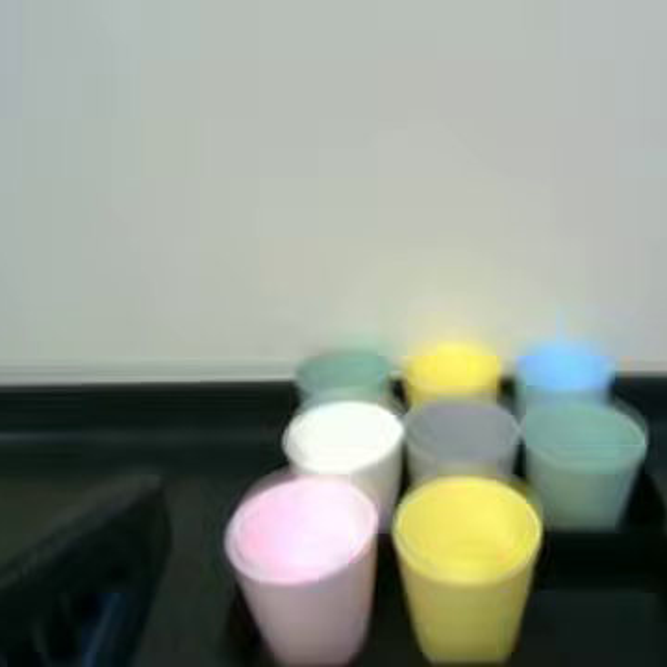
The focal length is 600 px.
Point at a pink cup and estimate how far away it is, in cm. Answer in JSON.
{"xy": [299, 540], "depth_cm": 33.4}
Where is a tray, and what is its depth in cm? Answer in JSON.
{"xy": [625, 610], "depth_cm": 35.6}
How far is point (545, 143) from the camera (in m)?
0.457
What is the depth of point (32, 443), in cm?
53.8
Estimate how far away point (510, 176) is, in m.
0.466
